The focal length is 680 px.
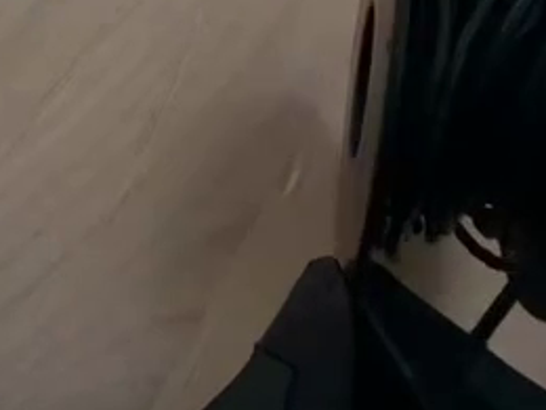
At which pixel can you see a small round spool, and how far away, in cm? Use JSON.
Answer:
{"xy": [515, 83], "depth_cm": 9.2}

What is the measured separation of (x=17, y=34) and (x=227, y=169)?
47 mm

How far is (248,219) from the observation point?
0.131m

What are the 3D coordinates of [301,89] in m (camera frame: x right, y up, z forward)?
(0.006, 0.025, 0.147)

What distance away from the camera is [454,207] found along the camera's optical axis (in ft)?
0.327

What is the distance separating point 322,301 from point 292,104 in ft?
0.217

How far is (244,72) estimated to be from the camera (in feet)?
0.470

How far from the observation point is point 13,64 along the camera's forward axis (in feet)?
0.409

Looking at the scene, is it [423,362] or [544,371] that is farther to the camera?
[544,371]

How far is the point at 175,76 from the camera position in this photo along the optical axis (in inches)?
5.38

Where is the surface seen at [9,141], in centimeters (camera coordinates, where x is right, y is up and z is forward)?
(-4.6, 1.1, 11.9)

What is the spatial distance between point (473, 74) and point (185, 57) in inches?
2.60

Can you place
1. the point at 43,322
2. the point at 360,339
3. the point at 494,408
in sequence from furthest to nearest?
the point at 43,322 → the point at 360,339 → the point at 494,408

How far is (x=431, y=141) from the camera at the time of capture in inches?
3.72

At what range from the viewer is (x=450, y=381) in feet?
0.221

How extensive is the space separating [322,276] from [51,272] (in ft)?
0.153

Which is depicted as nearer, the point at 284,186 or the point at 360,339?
the point at 360,339

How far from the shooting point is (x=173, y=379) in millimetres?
115
